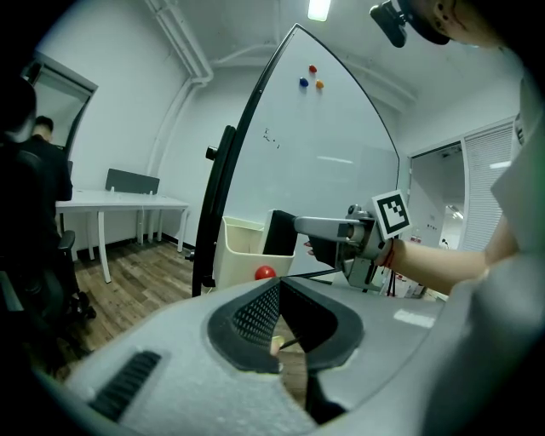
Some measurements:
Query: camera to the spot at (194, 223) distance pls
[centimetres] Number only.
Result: 176.2
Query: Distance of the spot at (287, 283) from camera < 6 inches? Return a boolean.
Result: true
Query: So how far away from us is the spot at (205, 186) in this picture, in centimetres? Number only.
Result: 170.7
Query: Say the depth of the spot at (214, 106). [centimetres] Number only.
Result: 160.6
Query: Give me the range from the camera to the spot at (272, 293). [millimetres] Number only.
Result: 92
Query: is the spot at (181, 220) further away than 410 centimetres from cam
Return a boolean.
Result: false
